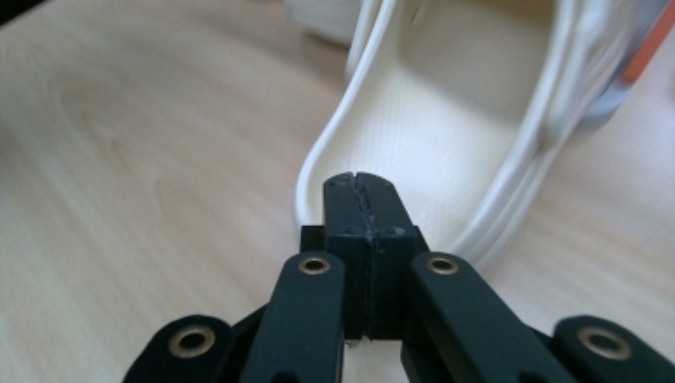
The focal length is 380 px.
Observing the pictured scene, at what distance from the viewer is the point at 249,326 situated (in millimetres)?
66

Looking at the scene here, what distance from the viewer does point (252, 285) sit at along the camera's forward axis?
183 mm

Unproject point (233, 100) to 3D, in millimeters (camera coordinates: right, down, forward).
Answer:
(-72, -63, 259)

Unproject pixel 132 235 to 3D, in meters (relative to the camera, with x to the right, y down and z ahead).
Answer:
(-0.116, 0.025, 0.209)

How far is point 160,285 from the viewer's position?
19.0 centimetres

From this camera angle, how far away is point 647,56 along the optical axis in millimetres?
195

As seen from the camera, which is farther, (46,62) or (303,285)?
(46,62)

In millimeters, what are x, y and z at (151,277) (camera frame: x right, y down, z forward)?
(-97, 44, 193)

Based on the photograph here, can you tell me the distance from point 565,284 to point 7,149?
36.0cm

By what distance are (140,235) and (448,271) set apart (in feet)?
0.622

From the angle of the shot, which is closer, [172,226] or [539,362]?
[539,362]

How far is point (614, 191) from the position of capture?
184 millimetres

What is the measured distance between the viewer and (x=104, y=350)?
0.175m

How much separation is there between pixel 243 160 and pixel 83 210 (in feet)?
0.338

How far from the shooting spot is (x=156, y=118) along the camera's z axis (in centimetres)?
26.1

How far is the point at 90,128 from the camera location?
0.265 m

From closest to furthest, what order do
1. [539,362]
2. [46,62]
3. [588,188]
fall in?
[539,362] < [588,188] < [46,62]

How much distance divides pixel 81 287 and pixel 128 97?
0.492 ft

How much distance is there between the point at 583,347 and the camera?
0.055 meters

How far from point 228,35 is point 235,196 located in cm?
16.1

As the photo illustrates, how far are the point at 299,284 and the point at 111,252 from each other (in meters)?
0.182

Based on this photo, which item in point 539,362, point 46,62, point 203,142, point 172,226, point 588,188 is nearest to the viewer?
point 539,362
